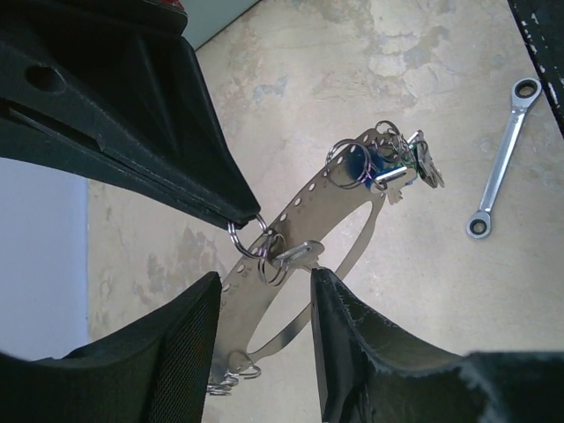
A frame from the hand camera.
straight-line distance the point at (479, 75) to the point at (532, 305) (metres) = 0.20
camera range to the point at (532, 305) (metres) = 0.28
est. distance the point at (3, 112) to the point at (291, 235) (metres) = 0.11
